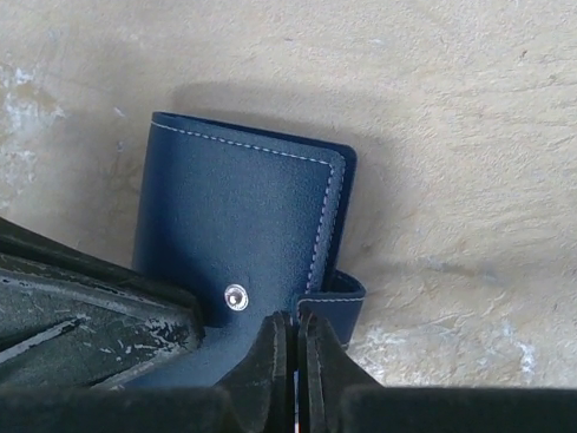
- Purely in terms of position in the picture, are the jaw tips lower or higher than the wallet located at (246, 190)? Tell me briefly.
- The jaw tips are lower in the picture.
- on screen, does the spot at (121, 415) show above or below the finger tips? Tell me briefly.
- In the image, the spot at (121, 415) is below the finger tips.
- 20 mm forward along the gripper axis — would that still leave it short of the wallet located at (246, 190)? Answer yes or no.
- Yes.
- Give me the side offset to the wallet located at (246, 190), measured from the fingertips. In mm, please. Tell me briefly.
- It's 15 mm to the left.
